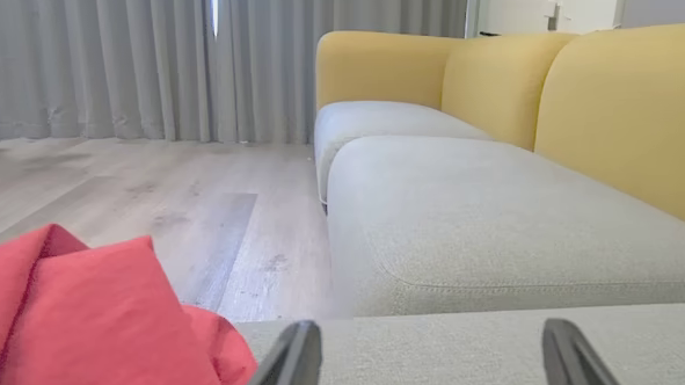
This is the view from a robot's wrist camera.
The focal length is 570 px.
Depth-wise, of the spot at pixel x=195, y=87 and the spot at pixel x=668, y=50, the nearer is the spot at pixel x=668, y=50.
The spot at pixel x=565, y=96 and the spot at pixel x=451, y=108 are 1.1 meters apart.
Between the spot at pixel x=51, y=288 and the spot at pixel x=277, y=100, the lens is nearest to the spot at pixel x=51, y=288.
